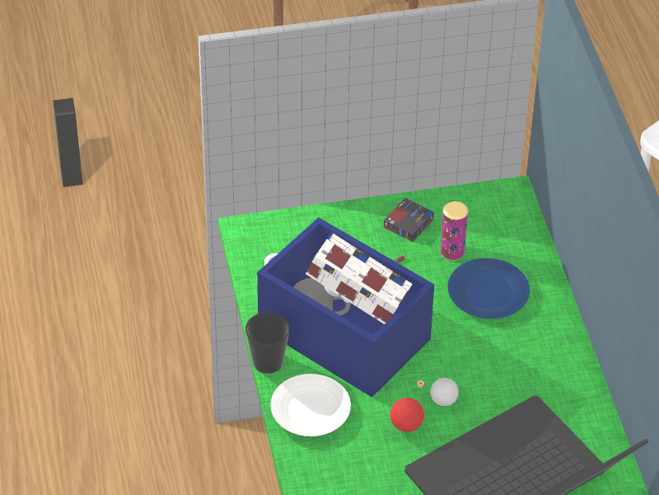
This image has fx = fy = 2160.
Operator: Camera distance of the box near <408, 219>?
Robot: Roughly 4.70 m from the viewpoint.
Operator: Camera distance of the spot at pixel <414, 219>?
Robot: Roughly 4.70 m from the viewpoint.
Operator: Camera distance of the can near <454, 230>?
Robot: Roughly 4.58 m from the viewpoint.
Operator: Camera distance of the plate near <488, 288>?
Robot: Roughly 4.59 m from the viewpoint.
